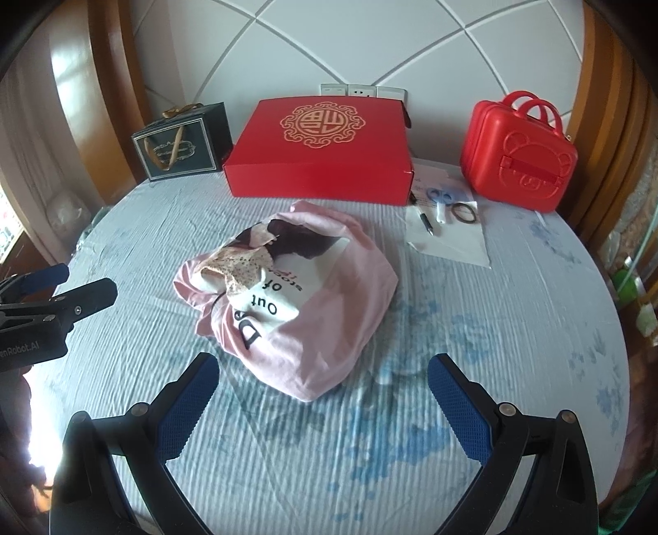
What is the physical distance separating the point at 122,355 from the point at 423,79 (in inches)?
41.20

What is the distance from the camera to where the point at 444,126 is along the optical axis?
69.2 centimetres

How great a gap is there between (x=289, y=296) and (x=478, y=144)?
0.571 meters

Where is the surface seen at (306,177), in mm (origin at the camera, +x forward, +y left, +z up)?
(492, 39, 208)

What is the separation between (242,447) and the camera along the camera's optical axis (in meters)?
0.251

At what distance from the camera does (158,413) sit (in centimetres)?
6.1

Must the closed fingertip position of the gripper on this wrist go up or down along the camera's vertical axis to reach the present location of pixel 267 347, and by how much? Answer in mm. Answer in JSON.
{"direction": "down", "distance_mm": 46}

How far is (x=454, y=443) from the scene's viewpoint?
24.7 cm

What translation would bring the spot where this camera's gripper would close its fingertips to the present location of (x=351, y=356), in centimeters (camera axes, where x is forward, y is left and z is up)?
(17.6, -3.1, -6.2)

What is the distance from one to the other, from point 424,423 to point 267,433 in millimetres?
199

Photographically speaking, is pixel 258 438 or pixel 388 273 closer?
pixel 258 438

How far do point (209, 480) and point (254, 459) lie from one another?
7.3cm

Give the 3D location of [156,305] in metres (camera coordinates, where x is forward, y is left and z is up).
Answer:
(0.376, 0.304, -0.050)

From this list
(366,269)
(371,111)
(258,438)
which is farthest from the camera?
(371,111)

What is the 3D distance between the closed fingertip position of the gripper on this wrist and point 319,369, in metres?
0.170

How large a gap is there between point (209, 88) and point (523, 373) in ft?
3.822

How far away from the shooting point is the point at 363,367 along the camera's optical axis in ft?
1.039

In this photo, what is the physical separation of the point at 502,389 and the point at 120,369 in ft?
2.015

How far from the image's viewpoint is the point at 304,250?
40.1 cm

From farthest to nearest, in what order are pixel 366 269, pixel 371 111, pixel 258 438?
pixel 371 111
pixel 366 269
pixel 258 438

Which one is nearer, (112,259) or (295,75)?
(112,259)

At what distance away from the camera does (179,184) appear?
24.62 inches

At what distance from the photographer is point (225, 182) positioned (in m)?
0.612

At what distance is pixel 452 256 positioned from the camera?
433 millimetres

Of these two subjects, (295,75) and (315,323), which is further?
(295,75)

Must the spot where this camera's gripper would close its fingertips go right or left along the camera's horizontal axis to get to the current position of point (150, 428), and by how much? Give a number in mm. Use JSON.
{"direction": "left", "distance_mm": 56}

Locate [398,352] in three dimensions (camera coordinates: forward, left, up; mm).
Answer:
(327, -100, -103)
